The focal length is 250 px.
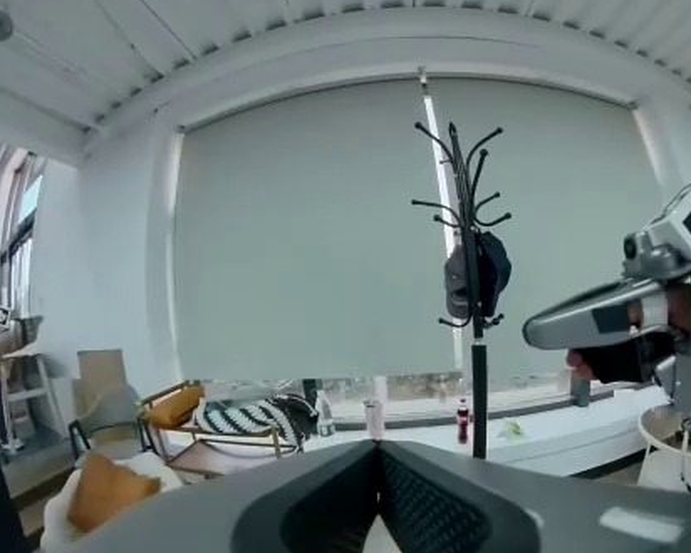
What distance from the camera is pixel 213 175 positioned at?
1.639 m

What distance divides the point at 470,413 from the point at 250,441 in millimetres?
1258

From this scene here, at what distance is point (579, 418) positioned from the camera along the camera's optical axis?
0.930m

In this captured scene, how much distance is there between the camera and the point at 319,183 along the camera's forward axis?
57.52 inches

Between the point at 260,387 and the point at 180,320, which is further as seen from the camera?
the point at 180,320

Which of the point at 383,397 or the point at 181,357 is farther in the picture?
the point at 181,357

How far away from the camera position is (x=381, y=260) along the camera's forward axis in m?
1.336

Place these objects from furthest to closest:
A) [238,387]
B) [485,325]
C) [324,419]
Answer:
1. [324,419]
2. [238,387]
3. [485,325]

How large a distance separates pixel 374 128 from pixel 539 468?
7.042 ft

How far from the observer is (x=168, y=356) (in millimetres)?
1484

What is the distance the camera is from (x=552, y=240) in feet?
3.817

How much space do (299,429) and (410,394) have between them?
71.2 cm

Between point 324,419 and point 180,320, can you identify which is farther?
point 180,320

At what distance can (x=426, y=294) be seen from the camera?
4.161 ft

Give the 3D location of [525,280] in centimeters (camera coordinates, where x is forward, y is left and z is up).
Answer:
(117.0, -96.7, 0.8)

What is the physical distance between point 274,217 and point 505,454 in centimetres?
181.4

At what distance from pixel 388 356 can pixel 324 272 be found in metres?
0.568

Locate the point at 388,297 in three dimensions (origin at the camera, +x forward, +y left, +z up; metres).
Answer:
(1.305, -0.222, -0.107)

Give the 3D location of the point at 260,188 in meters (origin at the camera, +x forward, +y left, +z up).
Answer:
(1.539, 0.518, 0.543)

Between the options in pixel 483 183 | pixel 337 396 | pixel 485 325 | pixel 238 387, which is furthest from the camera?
pixel 337 396

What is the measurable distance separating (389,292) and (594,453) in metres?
1.531

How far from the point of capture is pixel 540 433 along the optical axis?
918 millimetres

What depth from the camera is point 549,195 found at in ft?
3.925
